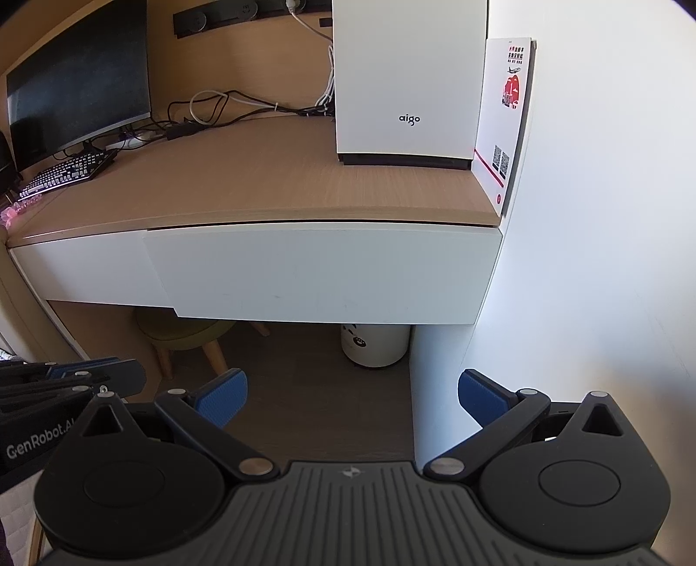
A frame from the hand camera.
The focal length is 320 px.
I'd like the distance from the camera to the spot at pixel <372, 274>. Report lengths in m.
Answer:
0.413m
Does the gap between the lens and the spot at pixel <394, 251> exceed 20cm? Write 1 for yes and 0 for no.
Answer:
1
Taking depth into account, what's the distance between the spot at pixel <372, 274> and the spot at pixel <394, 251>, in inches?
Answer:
1.7in
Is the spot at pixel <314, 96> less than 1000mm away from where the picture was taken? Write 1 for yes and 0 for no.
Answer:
1
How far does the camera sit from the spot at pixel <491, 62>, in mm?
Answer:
326mm
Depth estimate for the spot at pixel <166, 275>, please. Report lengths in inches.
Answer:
16.8in
